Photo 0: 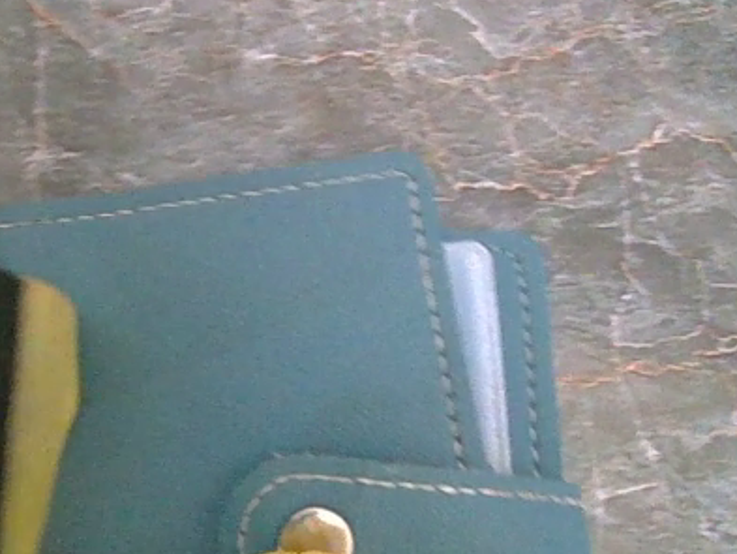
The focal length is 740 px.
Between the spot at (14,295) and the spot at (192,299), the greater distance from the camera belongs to the spot at (192,299).
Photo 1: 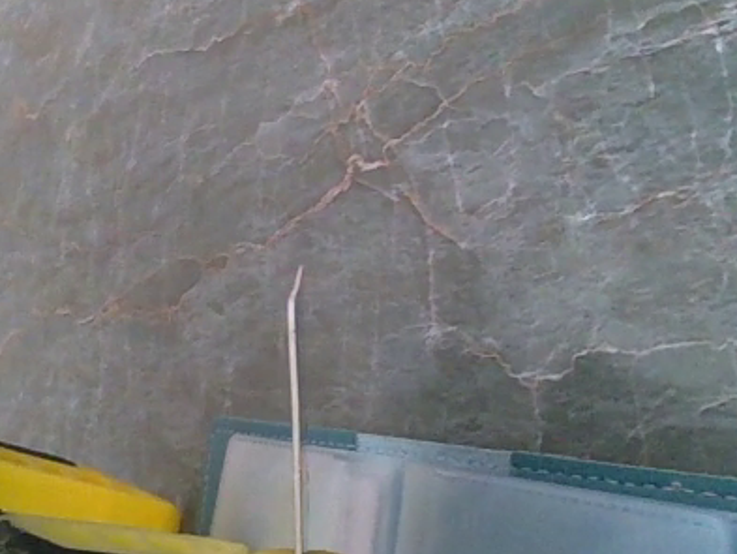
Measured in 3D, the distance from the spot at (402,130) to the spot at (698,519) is 108mm.
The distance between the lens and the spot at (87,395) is 265mm.
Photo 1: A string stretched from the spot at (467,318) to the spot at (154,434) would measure 123mm.
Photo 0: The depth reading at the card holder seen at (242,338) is 99mm.
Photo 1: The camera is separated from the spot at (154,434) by 230mm.
